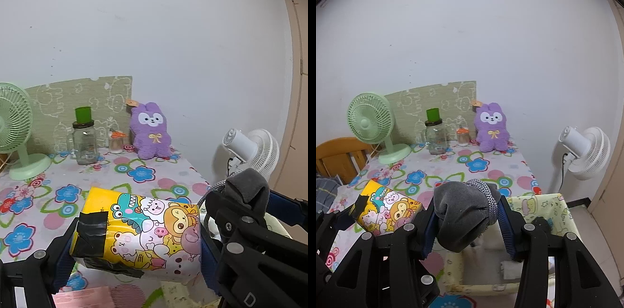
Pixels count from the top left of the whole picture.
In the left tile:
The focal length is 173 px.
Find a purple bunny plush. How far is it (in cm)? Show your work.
Position in the image: (151, 133)
Edges: (132, 134), (167, 129)
Apparent size = √((167 − 132)² + (134 − 129)²) = 35 px
True size ≈ 12.7 cm
Distance = focal length × true size / apparent size = 173 × 12.7 / 35 = 62.8 cm
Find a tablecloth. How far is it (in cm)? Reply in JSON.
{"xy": [50, 203], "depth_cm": 39.6}
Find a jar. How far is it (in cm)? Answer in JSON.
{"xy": [85, 145], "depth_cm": 52.8}
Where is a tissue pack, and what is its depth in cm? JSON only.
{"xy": [142, 231], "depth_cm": 9.3}
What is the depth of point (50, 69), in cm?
48.9
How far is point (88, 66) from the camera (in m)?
0.521
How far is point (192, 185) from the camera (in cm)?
46.4
